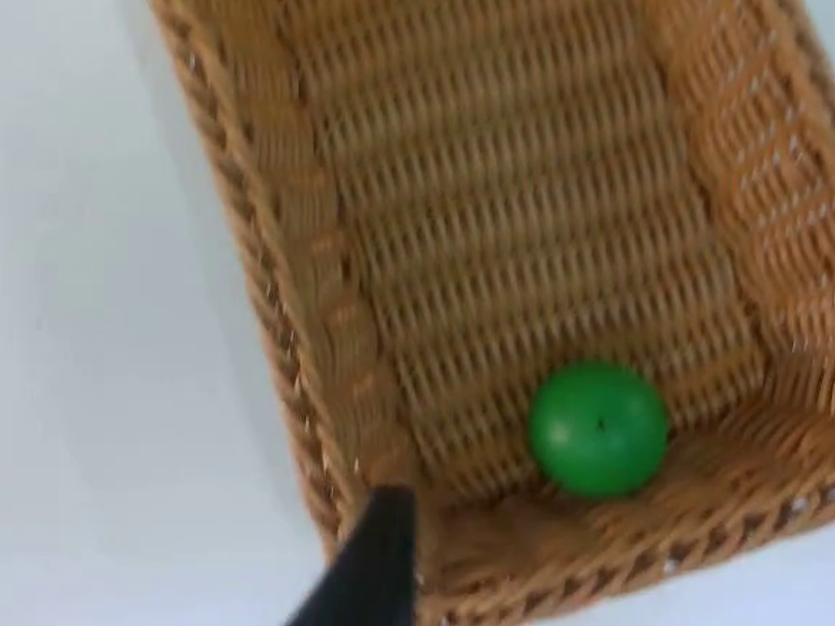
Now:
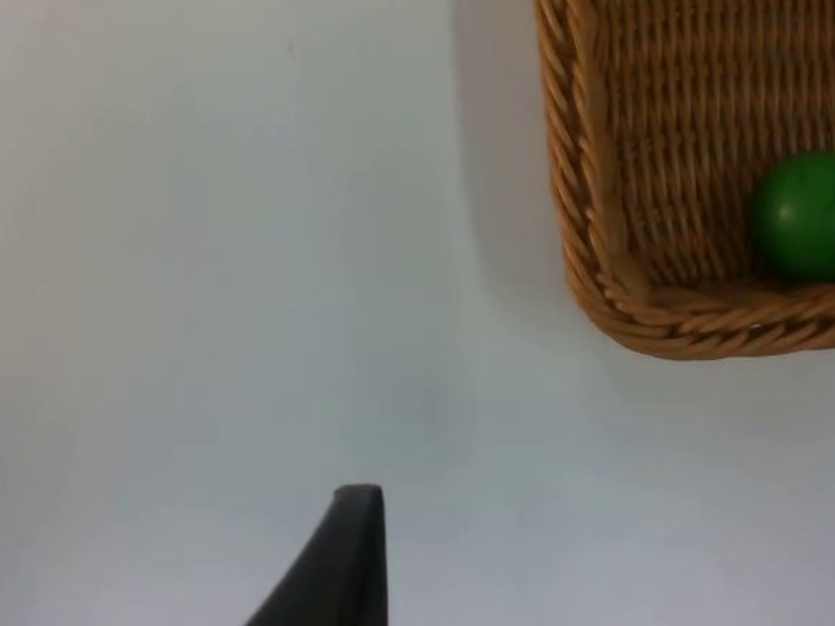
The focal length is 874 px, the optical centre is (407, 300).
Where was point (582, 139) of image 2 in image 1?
[317, 422]
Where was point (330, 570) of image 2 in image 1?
on the gripper
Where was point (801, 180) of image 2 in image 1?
[561, 405]
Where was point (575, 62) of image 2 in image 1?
[297, 343]
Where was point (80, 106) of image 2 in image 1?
out of view
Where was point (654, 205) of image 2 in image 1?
[442, 423]
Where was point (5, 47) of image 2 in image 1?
out of view
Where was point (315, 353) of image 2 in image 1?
out of view
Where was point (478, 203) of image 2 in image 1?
[267, 452]
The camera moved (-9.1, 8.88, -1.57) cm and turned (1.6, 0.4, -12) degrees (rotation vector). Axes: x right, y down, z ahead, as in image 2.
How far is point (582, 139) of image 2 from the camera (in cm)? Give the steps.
Same point in image 1: (317, 422)
Lens distortion: small
Without the rotation = (317, 422) rotated by (-1.6, -0.4, 12) degrees = (284, 425)
Disparity in x = 284 - 582 = -298 px
Pixels from centre = 284 - 407 = -123 px
Depth = (focal length * move right - pixels from centre * move ahead) / disparity = (874 * (-9.1) - (-123) * (-1.57)) / (-298) = (-7953.4 - 193.11) / (-298) = -8146.51 / (-298) = 27.3 cm
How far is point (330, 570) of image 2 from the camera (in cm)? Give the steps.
Same point in image 1: it moves with the camera, so can't triangulate
Depth by eye ≈ 9.0 cm
